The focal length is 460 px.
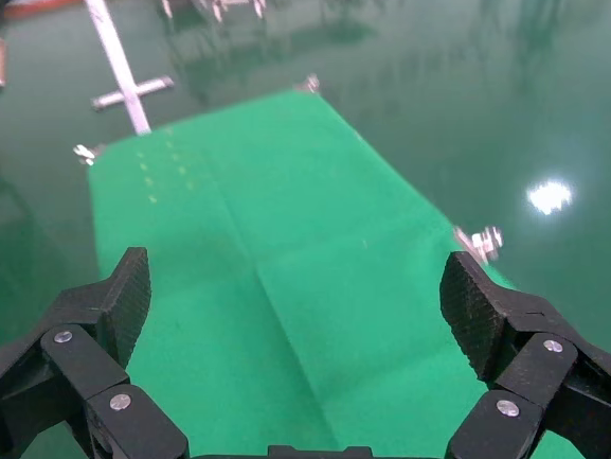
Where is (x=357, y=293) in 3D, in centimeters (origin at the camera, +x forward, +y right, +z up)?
(70.4, 7.7, -9.6)

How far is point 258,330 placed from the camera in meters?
0.682

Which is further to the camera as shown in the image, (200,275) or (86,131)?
(86,131)

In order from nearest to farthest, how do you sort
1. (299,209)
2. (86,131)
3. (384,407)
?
(384,407) → (299,209) → (86,131)

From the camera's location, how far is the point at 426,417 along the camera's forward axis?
0.563 m

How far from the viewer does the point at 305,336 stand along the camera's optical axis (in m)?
0.666

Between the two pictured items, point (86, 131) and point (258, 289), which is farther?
point (86, 131)

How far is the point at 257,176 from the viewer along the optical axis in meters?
0.943

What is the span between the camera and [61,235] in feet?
5.519

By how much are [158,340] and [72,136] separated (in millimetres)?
1899

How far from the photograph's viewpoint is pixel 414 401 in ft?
1.896

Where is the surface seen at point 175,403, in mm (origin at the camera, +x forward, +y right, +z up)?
(618, -180, -239)

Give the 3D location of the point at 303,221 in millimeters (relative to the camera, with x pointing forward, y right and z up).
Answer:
(829, -6, 15)

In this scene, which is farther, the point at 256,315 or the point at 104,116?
the point at 104,116

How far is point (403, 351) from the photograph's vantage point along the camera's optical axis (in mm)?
627

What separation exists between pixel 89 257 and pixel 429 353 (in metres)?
1.338

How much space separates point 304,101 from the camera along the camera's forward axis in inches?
43.84

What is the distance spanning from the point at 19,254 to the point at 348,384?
1534 mm

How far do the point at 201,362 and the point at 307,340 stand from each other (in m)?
0.157

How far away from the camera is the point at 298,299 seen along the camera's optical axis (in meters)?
0.711

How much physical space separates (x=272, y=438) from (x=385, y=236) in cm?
36.6

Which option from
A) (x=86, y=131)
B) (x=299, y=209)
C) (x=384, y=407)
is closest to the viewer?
(x=384, y=407)

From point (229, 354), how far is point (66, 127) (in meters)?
2.104
